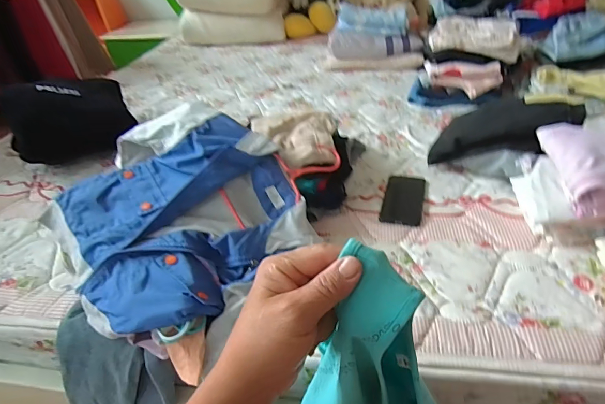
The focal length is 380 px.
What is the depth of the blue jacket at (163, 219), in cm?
61.9
